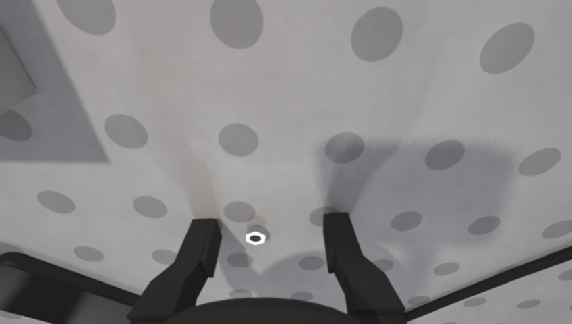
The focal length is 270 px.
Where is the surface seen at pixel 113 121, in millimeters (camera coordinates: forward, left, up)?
(103, 66, 16)

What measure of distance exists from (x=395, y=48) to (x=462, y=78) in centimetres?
2.8

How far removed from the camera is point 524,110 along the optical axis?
10.2 cm

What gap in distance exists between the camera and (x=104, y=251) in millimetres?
156

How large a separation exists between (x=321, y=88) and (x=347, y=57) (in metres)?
0.013

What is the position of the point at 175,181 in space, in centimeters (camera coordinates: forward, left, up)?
(12.3, 5.1, -0.9)

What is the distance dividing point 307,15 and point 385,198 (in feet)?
0.295

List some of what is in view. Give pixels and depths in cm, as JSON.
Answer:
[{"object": "nut", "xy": [255, 237], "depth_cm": 14.6}, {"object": "phone", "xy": [59, 293], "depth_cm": 16.9}]

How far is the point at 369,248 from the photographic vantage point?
0.158 metres

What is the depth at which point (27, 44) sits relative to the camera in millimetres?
85

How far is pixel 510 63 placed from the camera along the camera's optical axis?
91mm

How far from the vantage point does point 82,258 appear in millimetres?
160

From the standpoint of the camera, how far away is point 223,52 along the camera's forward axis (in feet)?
0.288

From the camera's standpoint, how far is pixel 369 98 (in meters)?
0.099
